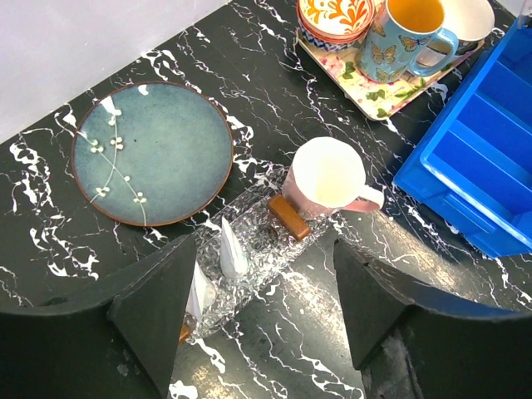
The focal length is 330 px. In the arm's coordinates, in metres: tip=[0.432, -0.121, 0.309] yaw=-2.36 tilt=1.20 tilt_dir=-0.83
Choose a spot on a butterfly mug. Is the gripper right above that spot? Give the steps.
Butterfly mug: pixel (396, 29)
Where the gripper would land: (243, 284)
Gap right in the picture ≈ 0.190 m
Gap up in the picture ≈ 0.332 m
Picture right, in the arm's axes = (cos(yaw), sin(yaw)) = (cos(-2.36), sin(-2.36)) = (-0.710, -0.704)
Picture up, in the arm's axes = (-sin(yaw), cos(yaw)) = (0.704, -0.710)
Move = gap right × picture right + gap up × picture up = 0.190 × (-0.710, -0.704) + 0.332 × (0.704, -0.710) = (0.099, -0.369) m
Target = tip + move = (0.432, -0.121) + (0.099, -0.369) = (0.531, -0.490) m
Distance to move = √(0.099² + (-0.369)²) = 0.382 m
Lined up (within 0.02 m)? 0.382 ≥ 0.02, so no
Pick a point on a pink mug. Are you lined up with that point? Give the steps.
Pink mug: pixel (326, 179)
Where the gripper would land: (243, 284)
Gap right in the picture ≈ 0.084 m
Gap up in the picture ≈ 0.111 m
Picture right, in the arm's axes = (cos(yaw), sin(yaw)) = (cos(-2.36), sin(-2.36)) = (-0.710, -0.704)
Picture up, in the arm's axes = (-sin(yaw), cos(yaw)) = (0.704, -0.710)
Move = gap right × picture right + gap up × picture up = 0.084 × (-0.710, -0.704) + 0.111 × (0.704, -0.710) = (0.019, -0.138) m
Target = tip + move = (0.432, -0.121) + (0.019, -0.138) = (0.451, -0.259) m
Distance to move = √(0.019² + (-0.138)²) = 0.139 m
Lined up (within 0.02 m)? 0.139 ≥ 0.02, so no
